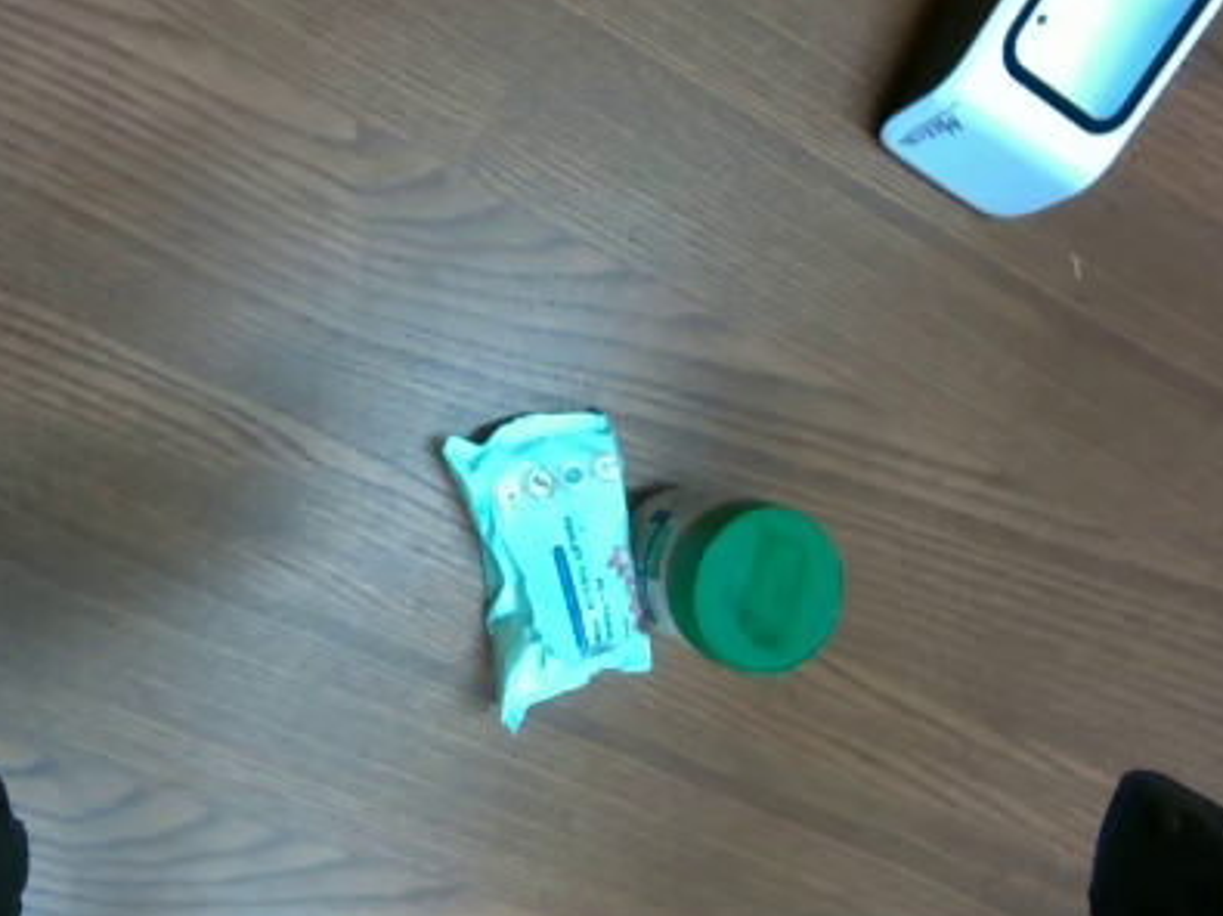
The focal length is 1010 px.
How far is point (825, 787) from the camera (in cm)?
49.5
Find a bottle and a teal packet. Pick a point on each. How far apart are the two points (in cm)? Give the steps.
Bottle: at (741, 570), depth ≈ 38.1 cm
Teal packet: at (543, 471), depth ≈ 42.3 cm
Offset in the image plane ≈ 8.3 cm
Depth offset = 42.3 - 38.1 = 4.2 cm
Straight-line distance = √(offset in the image plane² + depth offset²) = √(8.3² + 4.2²) = 9.3 cm
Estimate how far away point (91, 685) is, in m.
0.401
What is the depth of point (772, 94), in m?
0.465
